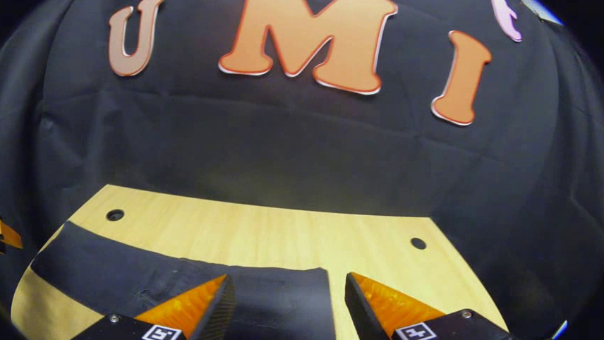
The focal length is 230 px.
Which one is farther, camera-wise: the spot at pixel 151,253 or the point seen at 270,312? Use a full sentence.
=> Of the two, the spot at pixel 151,253 and the point seen at 270,312, the farther is the spot at pixel 151,253.
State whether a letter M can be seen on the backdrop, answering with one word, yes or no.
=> Yes
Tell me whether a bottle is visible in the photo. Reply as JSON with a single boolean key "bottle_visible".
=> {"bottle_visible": false}
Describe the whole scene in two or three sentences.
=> A light wooden board with a black covering over part of it sits in front of a dark cloth backdrop. Large letter cutouts, mostly orange, are attached to the backdrop. Two orange and black gripper fingers with black-and-white markers reach in from the bottom edge.
